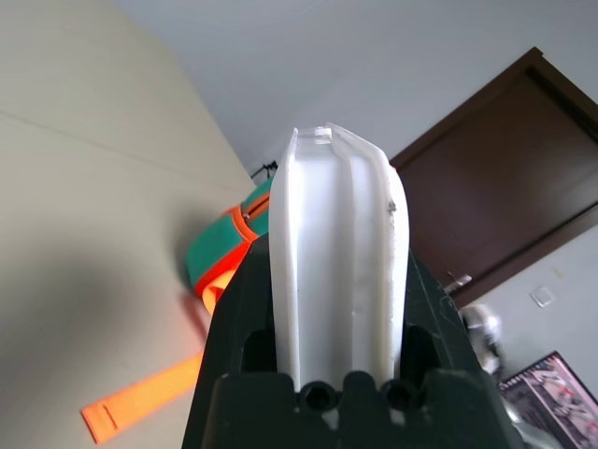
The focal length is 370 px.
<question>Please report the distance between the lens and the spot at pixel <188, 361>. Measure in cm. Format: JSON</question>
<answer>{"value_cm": 36.2}</answer>
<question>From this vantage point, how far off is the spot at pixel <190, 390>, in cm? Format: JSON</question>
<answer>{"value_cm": 34.3}</answer>
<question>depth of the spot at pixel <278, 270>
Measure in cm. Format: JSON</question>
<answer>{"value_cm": 7.5}</answer>
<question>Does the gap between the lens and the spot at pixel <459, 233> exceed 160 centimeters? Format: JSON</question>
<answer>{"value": true}</answer>
